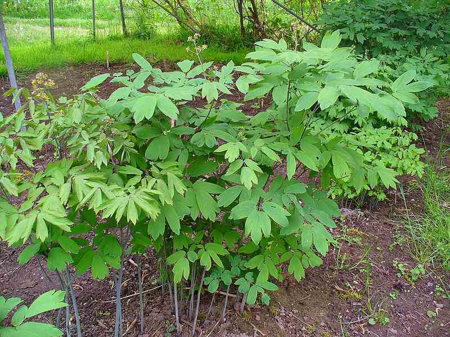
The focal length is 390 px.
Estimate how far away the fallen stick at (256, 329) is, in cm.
221.5
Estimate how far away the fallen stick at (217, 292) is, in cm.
228.1
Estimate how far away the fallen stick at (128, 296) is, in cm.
237.4
